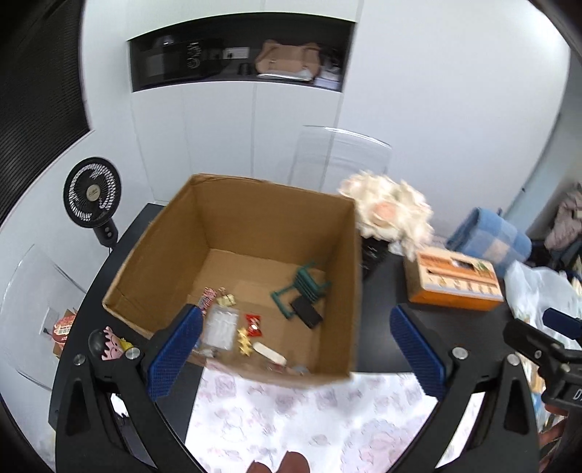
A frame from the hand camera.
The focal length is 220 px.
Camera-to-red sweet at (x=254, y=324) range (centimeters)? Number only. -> 38.5
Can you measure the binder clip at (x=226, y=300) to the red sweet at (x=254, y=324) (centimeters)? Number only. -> 7.1
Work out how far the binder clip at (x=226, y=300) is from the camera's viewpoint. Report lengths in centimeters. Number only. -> 40.5
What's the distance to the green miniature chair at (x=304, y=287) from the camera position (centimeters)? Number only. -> 41.4
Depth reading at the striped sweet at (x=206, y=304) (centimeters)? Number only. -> 40.1
